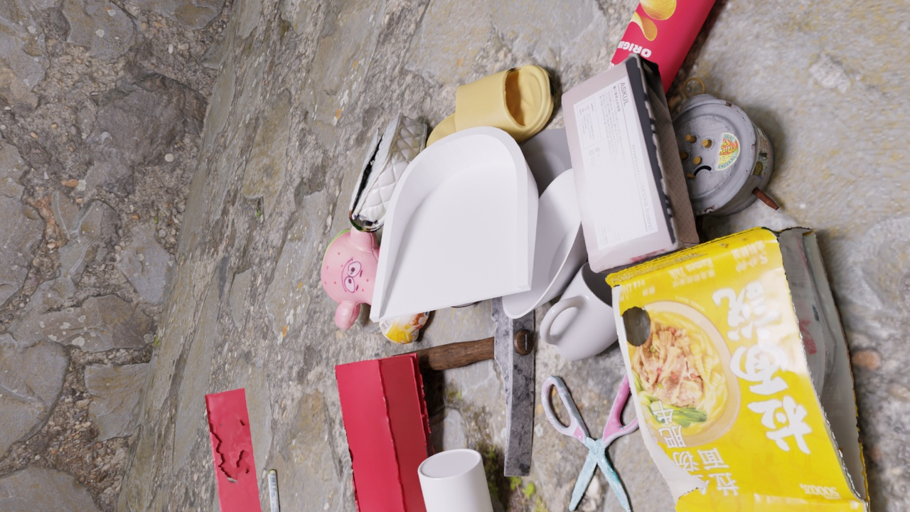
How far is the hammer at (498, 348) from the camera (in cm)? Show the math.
Edge pixels: (504, 312), (505, 476)
Physical size parallel to the image plane ≈ 21.5 cm
Apparent size = √((505 − 504)² + (476 − 312)²) = 164 px
Focal length ≈ 650 px
Depth = focal length × physical size / apparent size = 650 × 21.5 / 164 = 85.2 cm
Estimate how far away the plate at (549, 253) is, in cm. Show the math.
Edge pixels: (571, 169), (515, 318)
Physical size parallel to the image plane ≈ 17.3 cm
Apparent size = √((571 − 515)² + (318 − 169)²) = 159 px
Depth = focal length × physical size / apparent size = 650 × 17.3 / 159 = 70.7 cm
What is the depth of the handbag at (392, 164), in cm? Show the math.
Edge pixels: (412, 118), (354, 227)
Physical size parallel to the image plane ≈ 19.4 cm
Apparent size = √((412 − 354)² + (227 − 118)²) = 123 px
Depth = focal length × physical size / apparent size = 650 × 19.4 / 123 = 102.5 cm
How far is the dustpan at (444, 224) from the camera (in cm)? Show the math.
Edge pixels: (454, 132), (454, 307)
Physical size parallel to the image plane ≈ 20.8 cm
Apparent size = 307 − 132 = 175 px
Depth = focal length × physical size / apparent size = 650 × 20.8 / 175 = 77.3 cm
